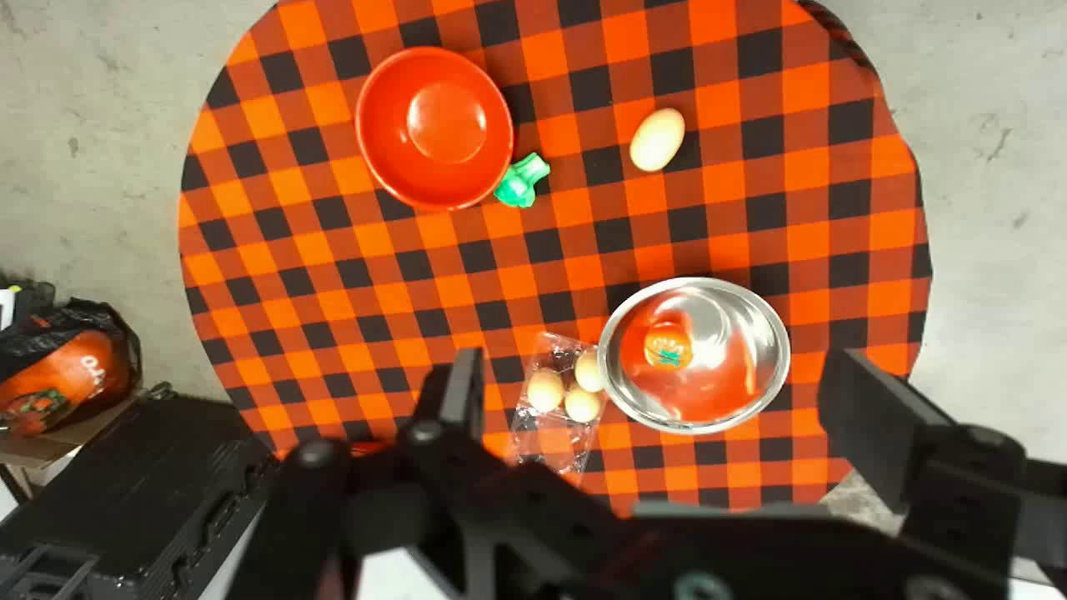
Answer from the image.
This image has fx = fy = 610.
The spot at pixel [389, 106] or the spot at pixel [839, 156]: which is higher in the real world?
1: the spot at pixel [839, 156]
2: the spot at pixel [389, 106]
2

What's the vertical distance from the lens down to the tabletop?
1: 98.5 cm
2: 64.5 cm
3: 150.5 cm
2

